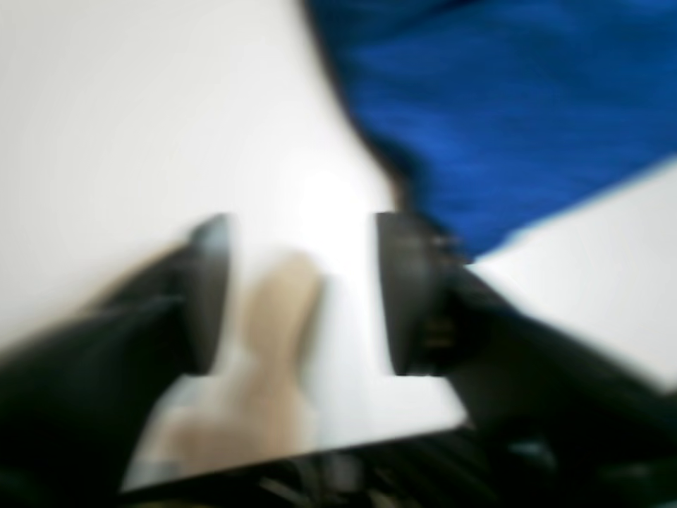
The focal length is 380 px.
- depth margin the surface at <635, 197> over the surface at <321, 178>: 3 cm
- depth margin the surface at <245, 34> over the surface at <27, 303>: 3 cm
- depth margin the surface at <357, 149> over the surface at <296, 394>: 2 cm
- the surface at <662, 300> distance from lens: 17 cm
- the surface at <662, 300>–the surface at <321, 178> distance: 15 cm
